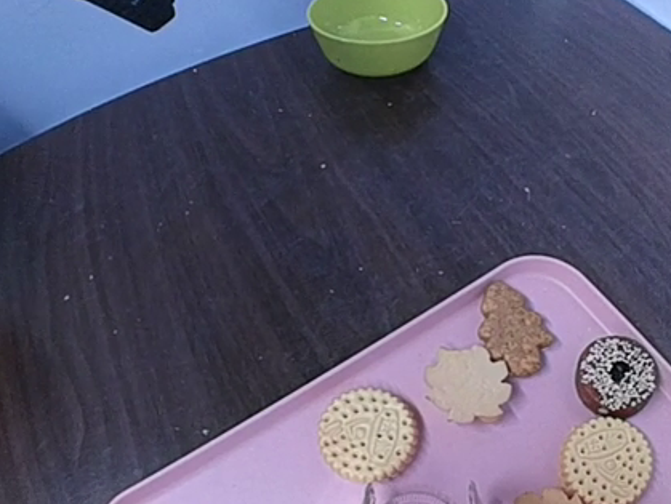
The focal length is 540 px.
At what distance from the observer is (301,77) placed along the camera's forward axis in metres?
0.445

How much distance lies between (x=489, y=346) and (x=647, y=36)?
401 mm

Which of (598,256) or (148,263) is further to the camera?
(148,263)

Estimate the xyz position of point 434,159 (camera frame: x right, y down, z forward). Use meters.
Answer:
(0.068, -0.065, 0.371)

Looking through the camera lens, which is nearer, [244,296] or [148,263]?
[244,296]

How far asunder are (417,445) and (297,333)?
0.092 meters

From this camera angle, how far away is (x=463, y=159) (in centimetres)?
36.8

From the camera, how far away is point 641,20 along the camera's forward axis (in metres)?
0.474

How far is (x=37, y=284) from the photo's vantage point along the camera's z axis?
0.347 m

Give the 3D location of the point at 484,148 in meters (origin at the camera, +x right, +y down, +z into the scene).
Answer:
(0.105, -0.075, 0.373)

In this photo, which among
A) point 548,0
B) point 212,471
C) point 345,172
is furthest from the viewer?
point 548,0

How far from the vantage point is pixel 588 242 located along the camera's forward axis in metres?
0.316

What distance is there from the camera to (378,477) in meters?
0.237

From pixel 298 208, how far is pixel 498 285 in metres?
0.140

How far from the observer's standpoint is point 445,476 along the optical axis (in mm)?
241

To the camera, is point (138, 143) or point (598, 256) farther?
point (138, 143)

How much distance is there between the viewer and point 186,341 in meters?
0.307

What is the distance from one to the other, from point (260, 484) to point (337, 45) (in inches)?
12.01

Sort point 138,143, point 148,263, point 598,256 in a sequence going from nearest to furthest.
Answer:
point 598,256
point 148,263
point 138,143

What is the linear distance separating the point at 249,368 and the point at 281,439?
0.152ft

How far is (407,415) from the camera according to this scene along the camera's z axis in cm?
25.3

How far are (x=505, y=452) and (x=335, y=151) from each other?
236mm

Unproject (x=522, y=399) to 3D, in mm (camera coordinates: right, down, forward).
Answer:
(94, 75, 258)
